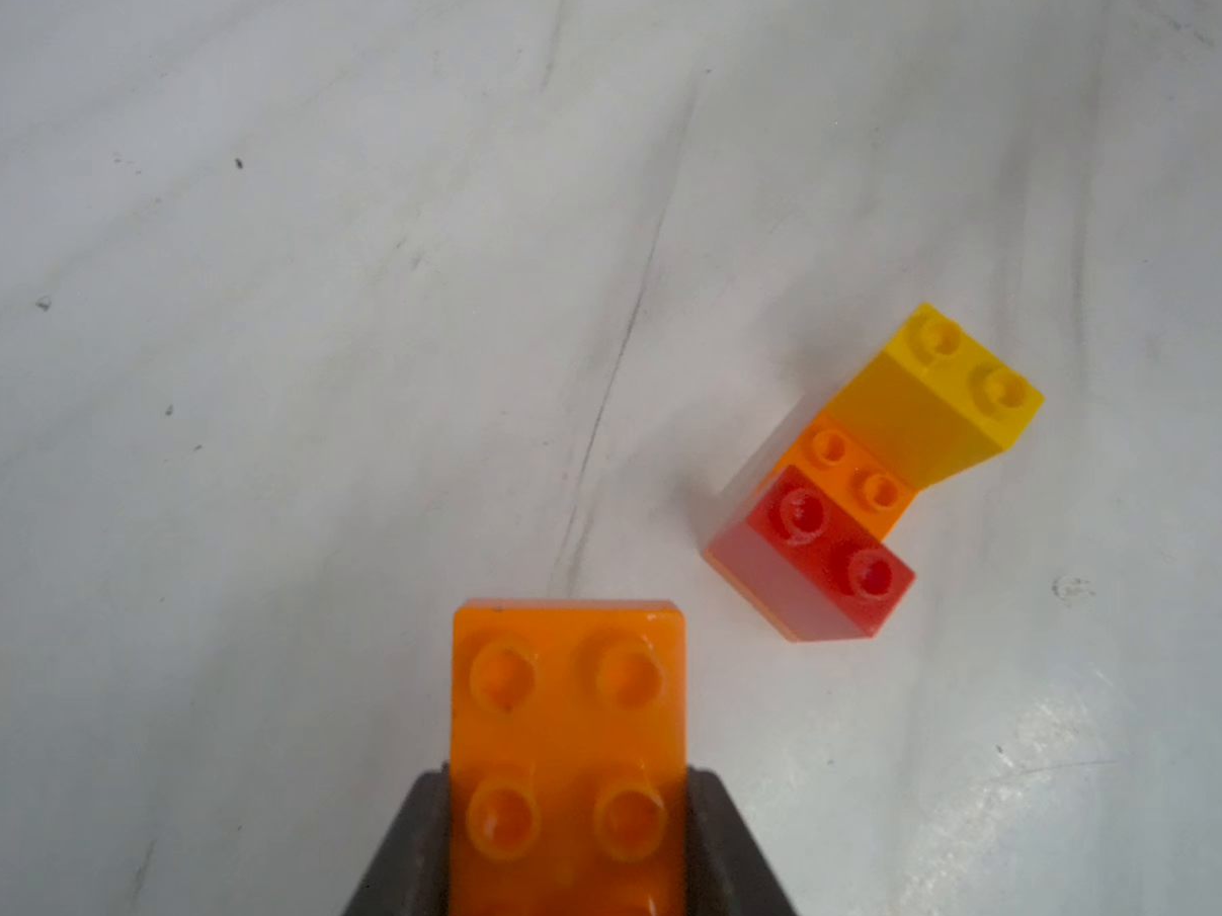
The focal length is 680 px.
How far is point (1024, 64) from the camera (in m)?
0.229
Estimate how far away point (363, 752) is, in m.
0.166
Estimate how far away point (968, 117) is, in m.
0.222
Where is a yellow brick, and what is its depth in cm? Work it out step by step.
Position in the image: (932, 407)
Opposite edges: (879, 353), (991, 456)
Size in pixels = √((991 − 879)² + (456 − 353)²) = 152 px
Real size ≈ 3.1 cm
Depth = focal length × real size / size in pixels = 680 × 3.1 / 152 = 13.9 cm
